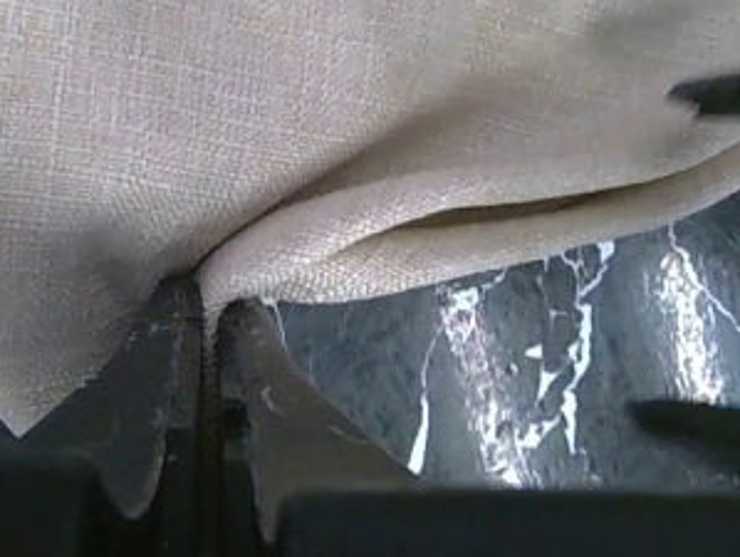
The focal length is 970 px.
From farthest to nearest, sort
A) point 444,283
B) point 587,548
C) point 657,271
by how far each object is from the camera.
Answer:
point 657,271 > point 444,283 > point 587,548

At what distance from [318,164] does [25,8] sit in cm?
5.1

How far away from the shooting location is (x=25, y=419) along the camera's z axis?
88 millimetres

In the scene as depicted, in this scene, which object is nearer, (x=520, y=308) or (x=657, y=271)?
(x=520, y=308)

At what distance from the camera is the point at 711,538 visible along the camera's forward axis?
0.117ft

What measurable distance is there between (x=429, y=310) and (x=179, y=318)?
7.4 centimetres

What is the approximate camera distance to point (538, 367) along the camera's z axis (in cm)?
21.5

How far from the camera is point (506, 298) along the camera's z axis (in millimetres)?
202

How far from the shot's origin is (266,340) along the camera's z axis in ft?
0.40

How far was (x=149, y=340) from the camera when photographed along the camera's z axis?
115mm

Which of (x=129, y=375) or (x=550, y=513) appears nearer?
(x=550, y=513)

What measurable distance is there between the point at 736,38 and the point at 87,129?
0.13m

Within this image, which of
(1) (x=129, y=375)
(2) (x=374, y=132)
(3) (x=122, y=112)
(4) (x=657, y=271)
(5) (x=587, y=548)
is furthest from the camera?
(4) (x=657, y=271)

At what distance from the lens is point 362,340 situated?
0.18 metres

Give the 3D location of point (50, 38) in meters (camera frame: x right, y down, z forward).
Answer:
(-0.043, -0.032, 0.124)

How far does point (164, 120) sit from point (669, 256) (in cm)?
13.4

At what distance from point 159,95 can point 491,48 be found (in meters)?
0.06

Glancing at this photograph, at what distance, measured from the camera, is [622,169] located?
17.8cm

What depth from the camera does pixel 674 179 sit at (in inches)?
7.37

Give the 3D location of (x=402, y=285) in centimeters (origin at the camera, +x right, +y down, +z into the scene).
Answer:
(0.5, 0.1, 15.9)

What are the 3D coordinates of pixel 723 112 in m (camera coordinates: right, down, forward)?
(0.054, -0.026, 0.155)

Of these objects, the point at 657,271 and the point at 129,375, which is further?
the point at 657,271

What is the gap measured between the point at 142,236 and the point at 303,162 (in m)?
0.03
